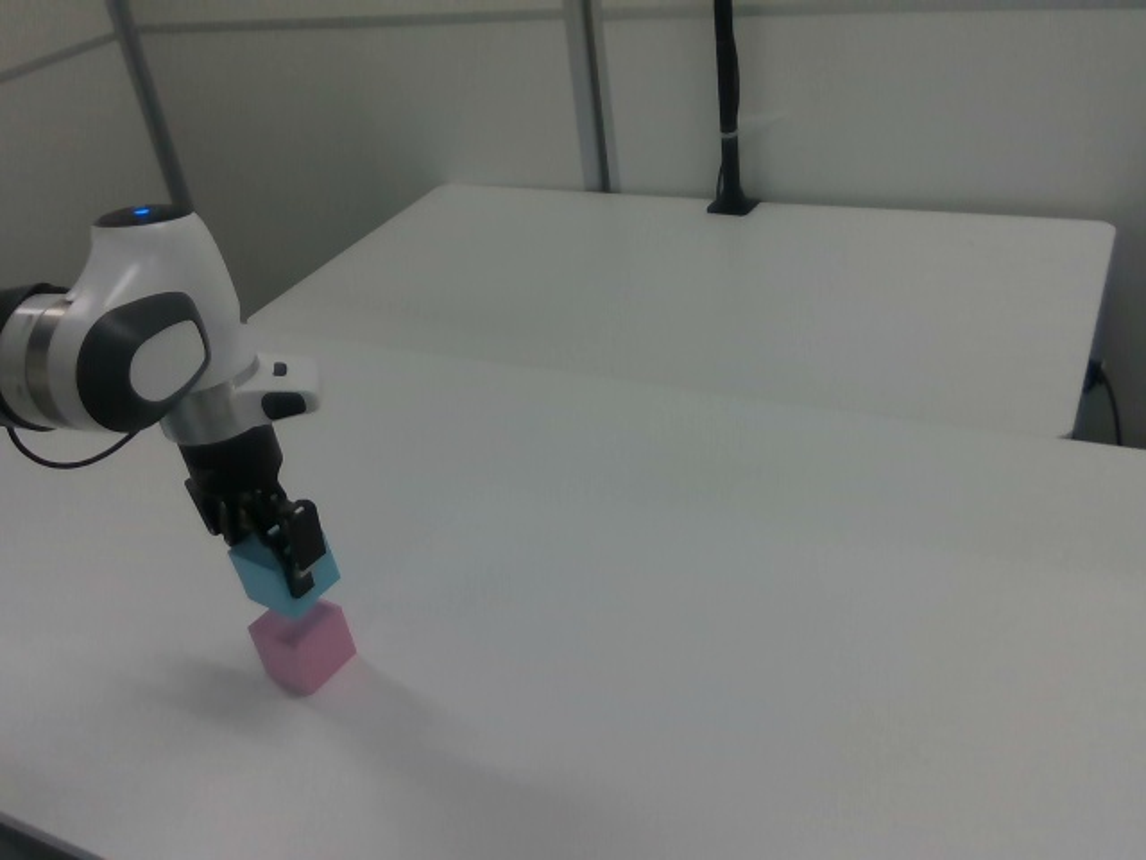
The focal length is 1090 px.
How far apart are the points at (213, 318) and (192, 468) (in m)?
0.138
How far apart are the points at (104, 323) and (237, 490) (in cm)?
20.4
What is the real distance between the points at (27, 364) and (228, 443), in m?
0.176
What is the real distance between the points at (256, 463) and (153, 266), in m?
0.190
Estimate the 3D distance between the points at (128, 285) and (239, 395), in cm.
12.7
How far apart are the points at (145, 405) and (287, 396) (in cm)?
13.0
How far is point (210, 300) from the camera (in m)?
0.806
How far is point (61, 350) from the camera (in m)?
0.718
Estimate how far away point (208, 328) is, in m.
0.809
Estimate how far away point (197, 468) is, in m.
0.875
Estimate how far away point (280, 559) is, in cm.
92.8
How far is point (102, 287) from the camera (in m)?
0.741
